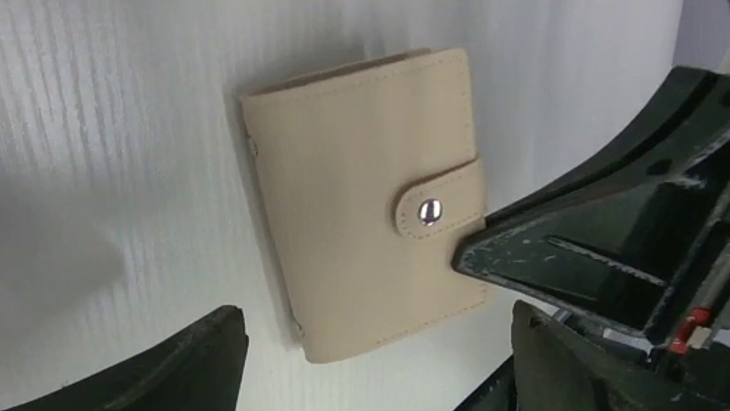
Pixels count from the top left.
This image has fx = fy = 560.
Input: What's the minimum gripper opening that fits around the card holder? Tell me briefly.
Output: Somewhere near 8 centimetres.
